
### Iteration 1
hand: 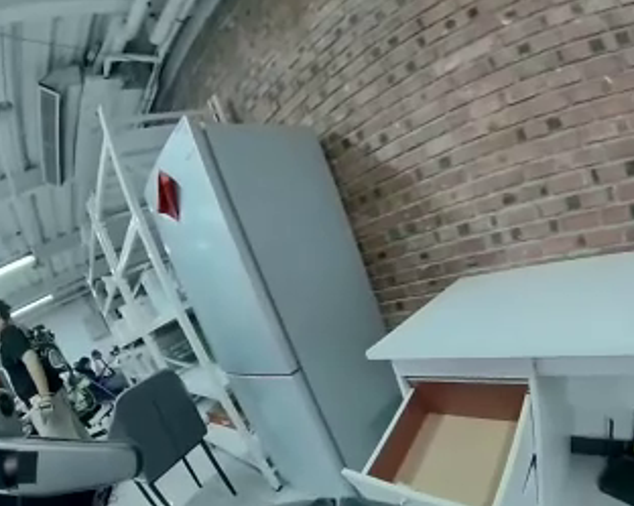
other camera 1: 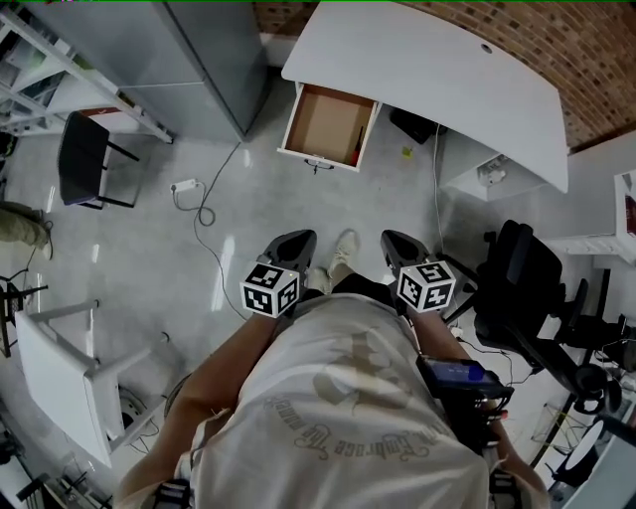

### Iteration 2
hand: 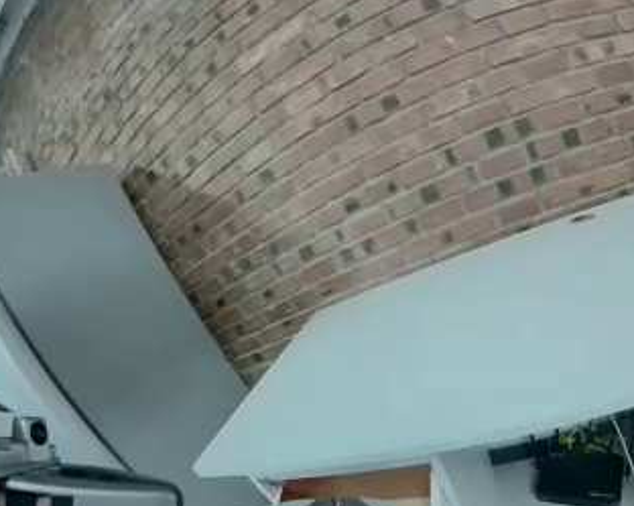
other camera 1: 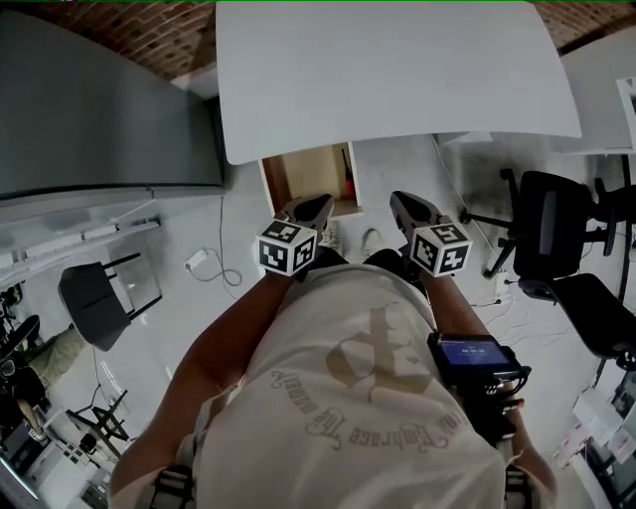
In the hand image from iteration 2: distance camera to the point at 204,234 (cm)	99.6
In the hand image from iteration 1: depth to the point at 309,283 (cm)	107.5
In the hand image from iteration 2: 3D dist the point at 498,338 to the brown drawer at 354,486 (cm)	31.9
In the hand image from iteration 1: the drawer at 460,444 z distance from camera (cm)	56.7
